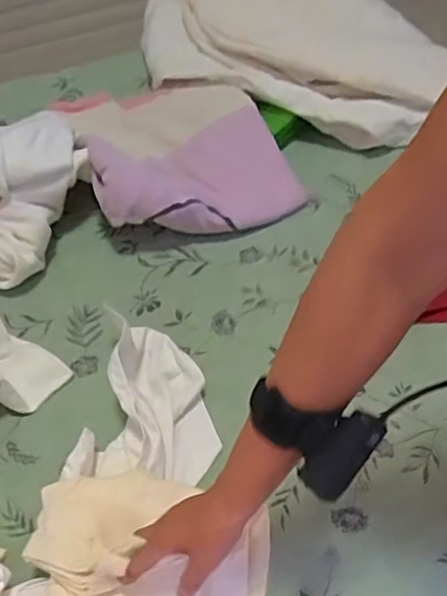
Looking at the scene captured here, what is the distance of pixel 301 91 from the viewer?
97.7 centimetres

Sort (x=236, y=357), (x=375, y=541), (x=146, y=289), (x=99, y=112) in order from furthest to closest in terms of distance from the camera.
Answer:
1. (x=99, y=112)
2. (x=146, y=289)
3. (x=236, y=357)
4. (x=375, y=541)

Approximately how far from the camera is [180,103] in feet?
3.272

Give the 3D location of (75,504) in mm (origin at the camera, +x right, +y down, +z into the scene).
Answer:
(-148, 208, 583)

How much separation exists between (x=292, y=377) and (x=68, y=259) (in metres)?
0.558

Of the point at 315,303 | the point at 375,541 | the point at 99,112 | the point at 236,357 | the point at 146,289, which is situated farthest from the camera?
the point at 99,112

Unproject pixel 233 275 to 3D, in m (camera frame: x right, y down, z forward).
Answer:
(0.017, -0.023, 0.853)

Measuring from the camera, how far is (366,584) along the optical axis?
22.85 inches

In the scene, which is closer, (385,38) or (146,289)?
(146,289)

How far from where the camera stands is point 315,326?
0.390 meters

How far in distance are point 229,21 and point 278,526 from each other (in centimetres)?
76.8

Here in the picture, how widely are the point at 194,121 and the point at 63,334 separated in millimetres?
386

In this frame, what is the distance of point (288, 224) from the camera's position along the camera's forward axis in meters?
0.894

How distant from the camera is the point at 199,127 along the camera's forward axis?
3.197 ft

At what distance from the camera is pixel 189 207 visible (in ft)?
2.771

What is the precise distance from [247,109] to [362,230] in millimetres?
642

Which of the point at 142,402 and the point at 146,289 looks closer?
the point at 142,402

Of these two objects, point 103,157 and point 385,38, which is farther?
point 385,38

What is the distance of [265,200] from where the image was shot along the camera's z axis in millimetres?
905

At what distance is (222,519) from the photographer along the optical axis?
17.85 inches

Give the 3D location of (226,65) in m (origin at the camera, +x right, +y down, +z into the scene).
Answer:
(0.012, -0.332, 1.005)

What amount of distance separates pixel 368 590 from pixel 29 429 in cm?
43.8

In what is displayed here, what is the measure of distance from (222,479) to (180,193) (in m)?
0.470
